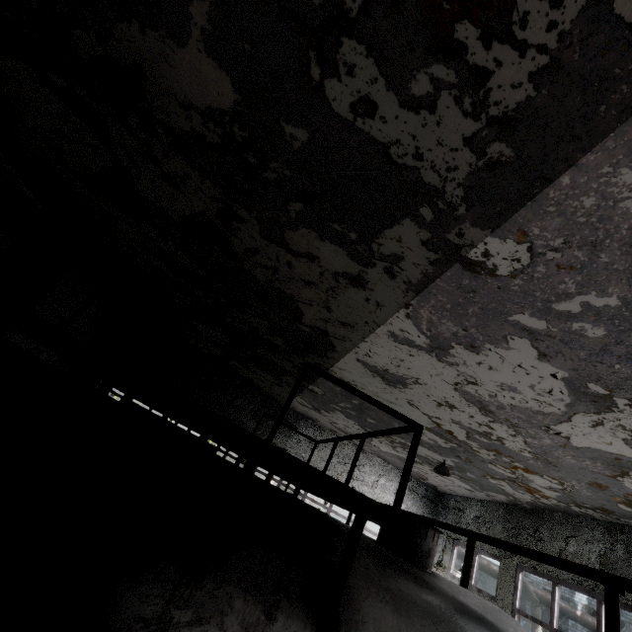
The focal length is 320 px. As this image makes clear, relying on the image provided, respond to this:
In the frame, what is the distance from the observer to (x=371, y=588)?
2.89 meters

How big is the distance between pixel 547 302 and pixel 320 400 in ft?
30.0

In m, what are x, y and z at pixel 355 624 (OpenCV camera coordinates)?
(0.32, 2.48, 2.54)

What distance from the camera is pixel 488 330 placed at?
4738 mm

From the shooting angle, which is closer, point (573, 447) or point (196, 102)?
point (196, 102)

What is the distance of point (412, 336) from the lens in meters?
5.75

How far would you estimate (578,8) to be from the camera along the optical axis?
6.51ft

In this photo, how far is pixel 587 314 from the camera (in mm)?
3762

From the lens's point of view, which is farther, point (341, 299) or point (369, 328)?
point (369, 328)

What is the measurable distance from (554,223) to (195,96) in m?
4.15

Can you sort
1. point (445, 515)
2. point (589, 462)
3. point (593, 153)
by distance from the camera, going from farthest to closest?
1. point (445, 515)
2. point (589, 462)
3. point (593, 153)

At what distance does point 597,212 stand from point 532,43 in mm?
1557

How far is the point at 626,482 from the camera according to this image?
21.9 ft

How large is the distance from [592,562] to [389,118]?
12.6 metres

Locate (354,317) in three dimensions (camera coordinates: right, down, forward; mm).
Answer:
(736, 29, 6113)

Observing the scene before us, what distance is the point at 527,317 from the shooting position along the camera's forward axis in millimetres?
4199

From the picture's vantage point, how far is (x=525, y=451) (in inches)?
301

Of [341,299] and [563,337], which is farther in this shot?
[341,299]

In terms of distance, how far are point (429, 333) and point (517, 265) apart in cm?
206

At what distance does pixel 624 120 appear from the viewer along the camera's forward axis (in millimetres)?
2297

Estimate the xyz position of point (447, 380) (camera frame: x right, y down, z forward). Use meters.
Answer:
(2.71, 1.33, 6.50)

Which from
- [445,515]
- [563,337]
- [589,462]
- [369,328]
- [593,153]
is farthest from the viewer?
[445,515]

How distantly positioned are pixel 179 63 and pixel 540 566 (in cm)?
1516
